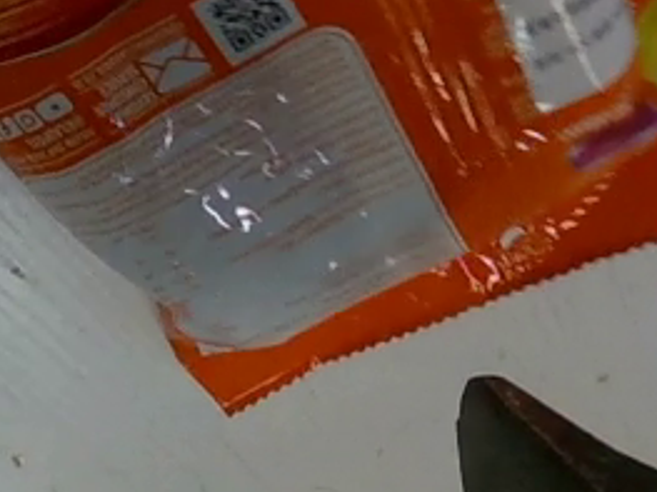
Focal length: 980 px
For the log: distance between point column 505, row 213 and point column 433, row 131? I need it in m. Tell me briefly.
It comes to 0.022 m.
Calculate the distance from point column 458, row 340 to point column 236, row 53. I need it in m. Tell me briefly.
Somewhere around 0.116 m.
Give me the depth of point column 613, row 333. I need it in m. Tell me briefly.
Estimated at 0.249 m.
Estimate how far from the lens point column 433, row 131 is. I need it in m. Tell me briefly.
0.151 m, roughly.
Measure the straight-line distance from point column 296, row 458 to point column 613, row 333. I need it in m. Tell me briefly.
Best guess: 0.085 m.
